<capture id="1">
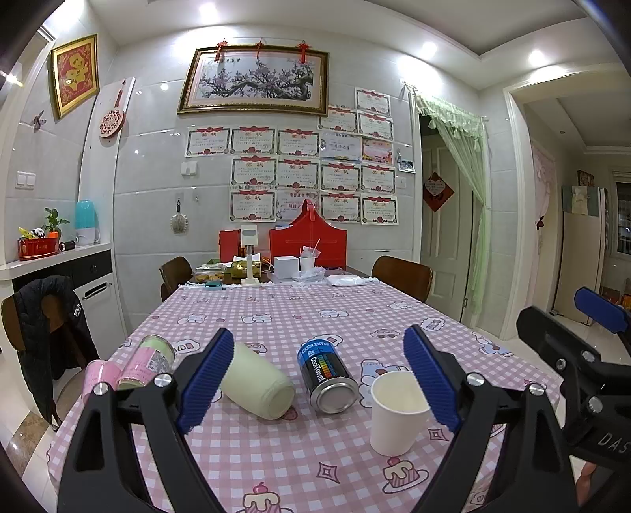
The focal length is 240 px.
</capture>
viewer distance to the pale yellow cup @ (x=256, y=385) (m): 0.25
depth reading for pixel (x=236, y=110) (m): 1.22
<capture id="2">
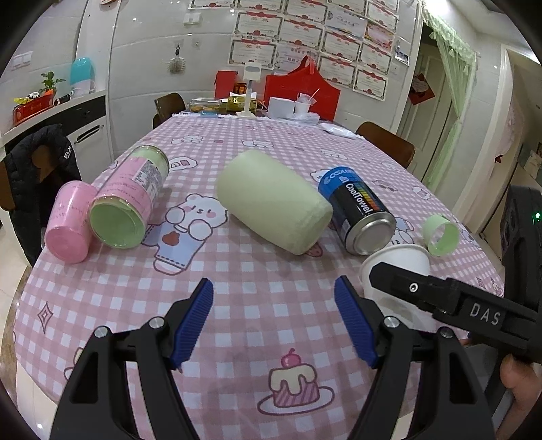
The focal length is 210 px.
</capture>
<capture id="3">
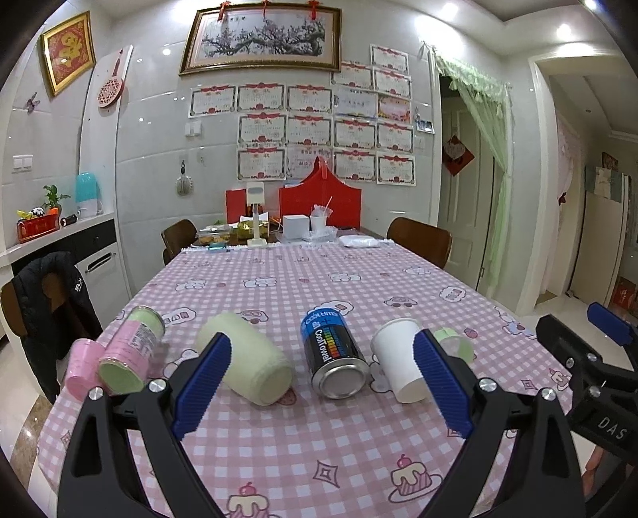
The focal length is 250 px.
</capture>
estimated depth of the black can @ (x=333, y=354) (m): 0.24
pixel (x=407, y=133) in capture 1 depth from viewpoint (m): 1.52
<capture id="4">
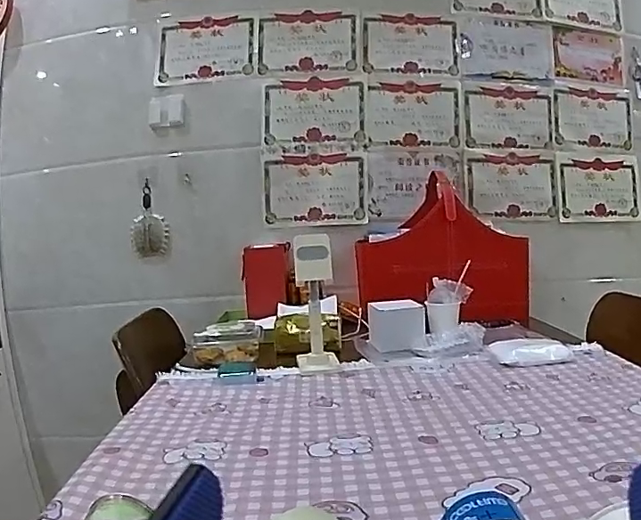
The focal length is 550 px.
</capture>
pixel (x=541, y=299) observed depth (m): 1.47
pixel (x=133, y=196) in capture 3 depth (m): 1.12
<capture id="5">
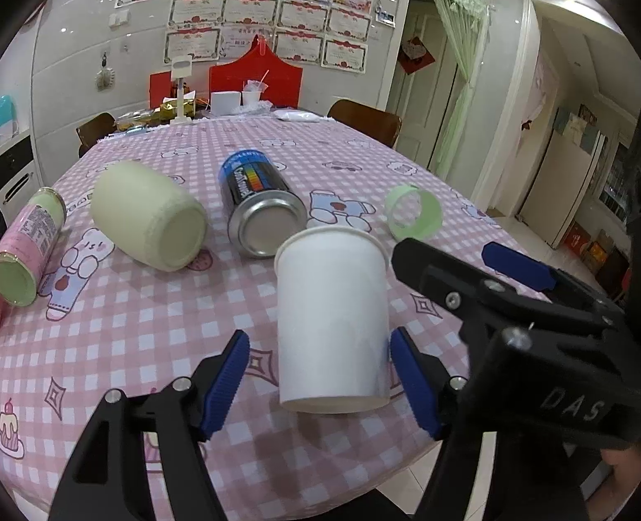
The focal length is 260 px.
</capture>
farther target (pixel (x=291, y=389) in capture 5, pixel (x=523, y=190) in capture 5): pixel (x=523, y=190) in capture 5
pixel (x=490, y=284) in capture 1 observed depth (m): 1.90
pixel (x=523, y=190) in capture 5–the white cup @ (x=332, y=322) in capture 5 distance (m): 3.53
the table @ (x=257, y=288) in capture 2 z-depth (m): 0.18
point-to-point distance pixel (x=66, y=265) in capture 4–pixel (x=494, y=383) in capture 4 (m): 1.20
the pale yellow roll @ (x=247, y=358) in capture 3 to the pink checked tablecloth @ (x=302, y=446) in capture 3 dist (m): 0.10
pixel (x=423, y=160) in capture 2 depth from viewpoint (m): 1.77
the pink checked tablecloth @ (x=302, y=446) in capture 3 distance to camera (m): 0.19
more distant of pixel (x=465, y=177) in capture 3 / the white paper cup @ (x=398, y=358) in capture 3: pixel (x=465, y=177) in capture 3
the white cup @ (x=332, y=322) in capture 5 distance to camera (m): 0.11
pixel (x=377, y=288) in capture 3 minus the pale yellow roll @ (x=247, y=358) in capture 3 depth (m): 0.32
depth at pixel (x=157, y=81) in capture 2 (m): 0.90
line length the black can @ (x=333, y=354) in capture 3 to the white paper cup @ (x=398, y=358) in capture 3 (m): 0.08
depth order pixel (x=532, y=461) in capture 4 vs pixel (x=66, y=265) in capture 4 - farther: pixel (x=66, y=265) in capture 4
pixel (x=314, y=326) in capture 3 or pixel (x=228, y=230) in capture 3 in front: pixel (x=314, y=326) in capture 3
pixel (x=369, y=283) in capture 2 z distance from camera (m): 0.14
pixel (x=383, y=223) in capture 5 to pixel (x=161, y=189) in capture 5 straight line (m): 0.24
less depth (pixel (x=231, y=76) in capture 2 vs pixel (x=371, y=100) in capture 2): pixel (x=231, y=76) in capture 2
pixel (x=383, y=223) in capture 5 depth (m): 0.30
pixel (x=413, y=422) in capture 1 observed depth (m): 0.18
